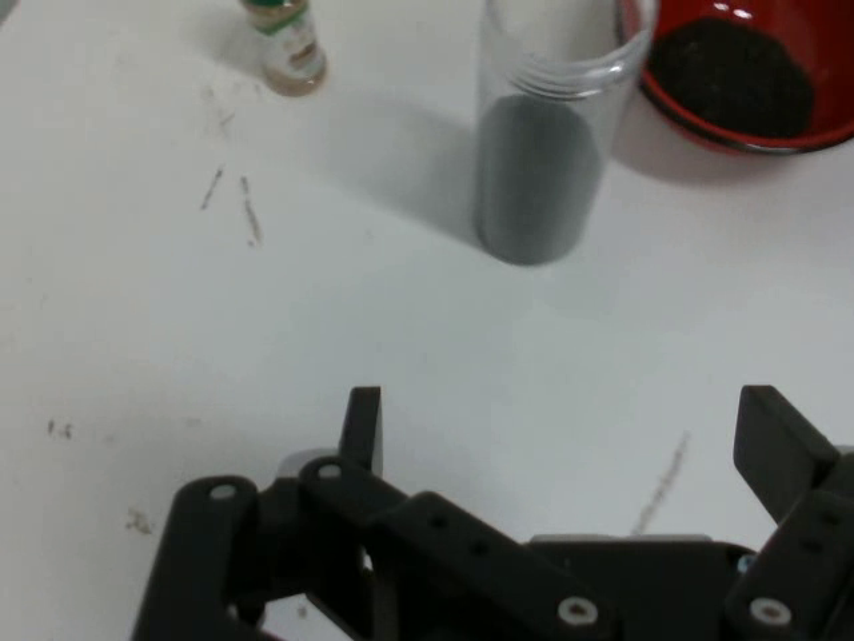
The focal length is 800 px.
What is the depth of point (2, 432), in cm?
43.3
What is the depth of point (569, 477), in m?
0.416
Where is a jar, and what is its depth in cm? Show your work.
Location: (291, 59)
Edges: (265, 50), (316, 34)
Size in the image = sqrt((316 - 265)^2 + (50 - 34)^2) = 53 px
Physical size ≈ 3.0 cm
Depth = focal length * physical size / size in the image = 800 * 3.0 / 53 = 45.3 cm
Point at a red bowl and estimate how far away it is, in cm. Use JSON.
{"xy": [814, 27], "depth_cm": 47.4}
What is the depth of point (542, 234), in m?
0.412
